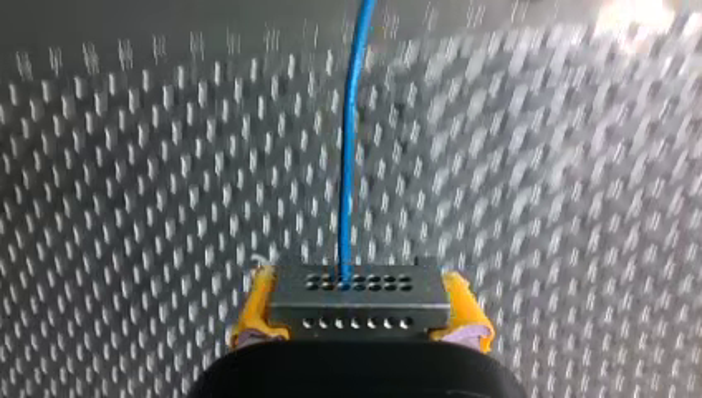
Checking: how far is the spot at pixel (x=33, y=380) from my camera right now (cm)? 35.8
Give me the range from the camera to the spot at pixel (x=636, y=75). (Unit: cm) 23.7
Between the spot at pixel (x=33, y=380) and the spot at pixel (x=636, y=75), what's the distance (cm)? 42.6
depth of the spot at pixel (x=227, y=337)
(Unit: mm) 323
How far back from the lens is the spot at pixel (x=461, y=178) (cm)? 26.6
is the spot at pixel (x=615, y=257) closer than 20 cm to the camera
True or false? False.
